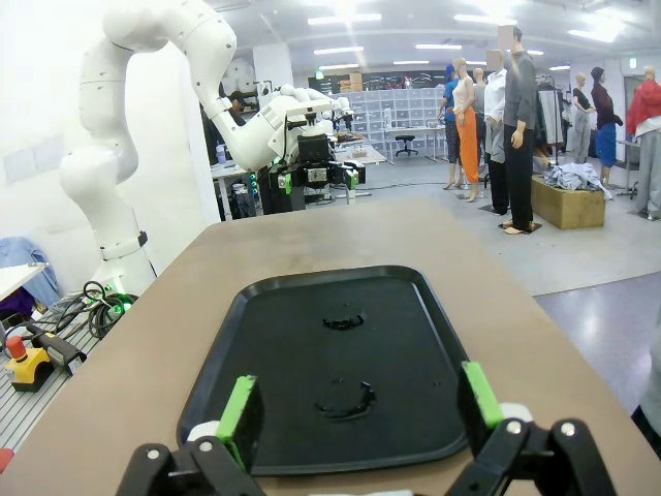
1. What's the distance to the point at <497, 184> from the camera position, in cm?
343.6 centimetres.
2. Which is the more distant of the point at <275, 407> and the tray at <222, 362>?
The tray at <222, 362>.
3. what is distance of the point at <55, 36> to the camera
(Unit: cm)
131.0 centimetres.
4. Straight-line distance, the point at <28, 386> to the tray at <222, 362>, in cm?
47.8 centimetres.
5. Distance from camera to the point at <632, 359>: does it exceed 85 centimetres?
Yes.
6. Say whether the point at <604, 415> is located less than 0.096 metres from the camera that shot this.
No.
